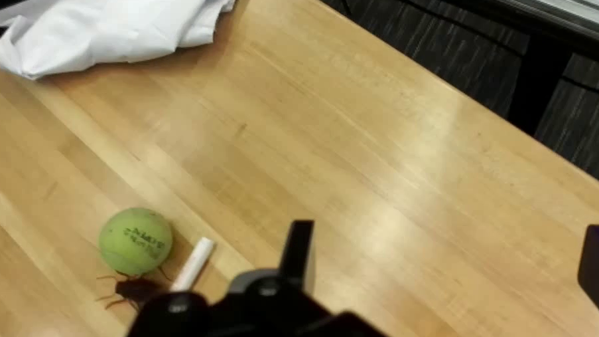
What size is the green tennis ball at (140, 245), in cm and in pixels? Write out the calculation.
Real size ~ 6.1 cm
Edge pixels: (112, 217), (159, 264)
Size in pixels = sqrt((159 - 112)**2 + (264 - 217)**2) = 66 px
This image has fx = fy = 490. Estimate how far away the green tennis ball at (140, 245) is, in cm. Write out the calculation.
Distance = focal length * real size / size in pixels = 490 * 6.1 / 66 = 45.3 cm
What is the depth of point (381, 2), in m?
1.597
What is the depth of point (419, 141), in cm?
47.1
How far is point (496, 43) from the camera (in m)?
1.485
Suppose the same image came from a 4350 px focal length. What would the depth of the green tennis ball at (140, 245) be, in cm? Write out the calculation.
Distance = focal length * real size / size in pixels = 4350 * 6.1 / 66 = 402.0 cm
